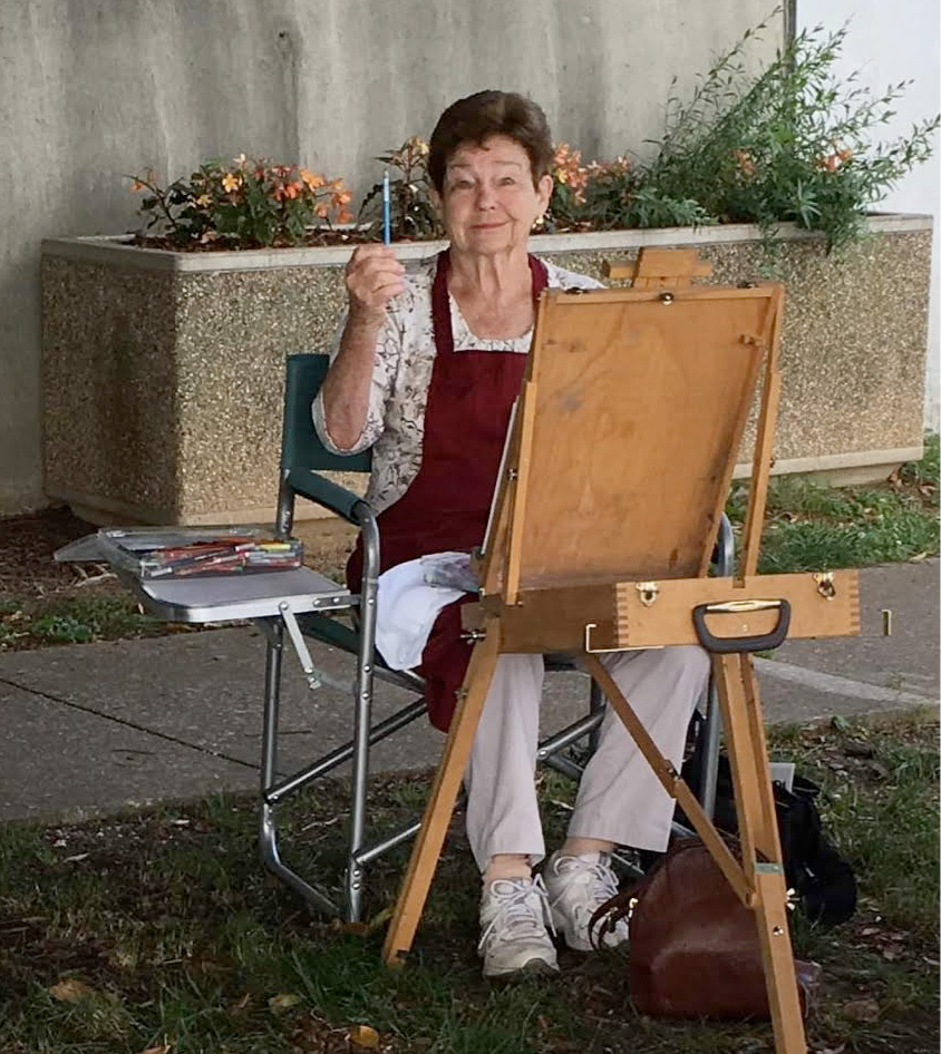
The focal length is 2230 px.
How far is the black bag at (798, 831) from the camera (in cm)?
384.4
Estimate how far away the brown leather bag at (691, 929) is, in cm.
341.0
